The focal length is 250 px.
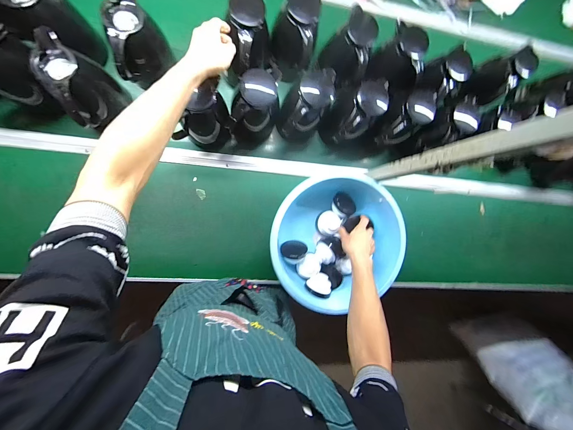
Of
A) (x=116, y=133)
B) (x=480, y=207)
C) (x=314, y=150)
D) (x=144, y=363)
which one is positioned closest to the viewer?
(x=144, y=363)

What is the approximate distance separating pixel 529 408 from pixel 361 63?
7.181ft

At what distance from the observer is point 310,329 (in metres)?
0.979

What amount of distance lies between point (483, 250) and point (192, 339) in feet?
3.734

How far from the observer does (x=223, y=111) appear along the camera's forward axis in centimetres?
61.0

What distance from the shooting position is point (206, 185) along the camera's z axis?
2.338 feet

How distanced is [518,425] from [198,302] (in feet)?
7.138

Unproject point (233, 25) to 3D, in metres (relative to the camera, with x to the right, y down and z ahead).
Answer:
(-0.114, -0.403, 0.526)

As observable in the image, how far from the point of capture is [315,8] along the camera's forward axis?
1.834ft

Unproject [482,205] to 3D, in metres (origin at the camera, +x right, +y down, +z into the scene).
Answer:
(0.729, -0.035, 0.922)

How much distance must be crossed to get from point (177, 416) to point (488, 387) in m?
2.286

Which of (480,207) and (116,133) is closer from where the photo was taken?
(116,133)

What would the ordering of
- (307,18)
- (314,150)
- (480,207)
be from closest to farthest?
1. (307,18)
2. (314,150)
3. (480,207)

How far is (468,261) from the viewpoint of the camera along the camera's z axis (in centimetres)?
105.5

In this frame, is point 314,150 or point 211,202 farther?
point 314,150

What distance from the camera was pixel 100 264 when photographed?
0.223m

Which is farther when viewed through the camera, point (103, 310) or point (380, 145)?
point (380, 145)

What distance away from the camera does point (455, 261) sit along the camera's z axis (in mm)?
1109

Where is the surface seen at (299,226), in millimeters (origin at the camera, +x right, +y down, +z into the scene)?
(39, 34, 752)

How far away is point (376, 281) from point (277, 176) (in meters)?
0.428

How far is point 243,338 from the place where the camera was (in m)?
0.347

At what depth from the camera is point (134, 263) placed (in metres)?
0.682

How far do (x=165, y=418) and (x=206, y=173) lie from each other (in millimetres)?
609
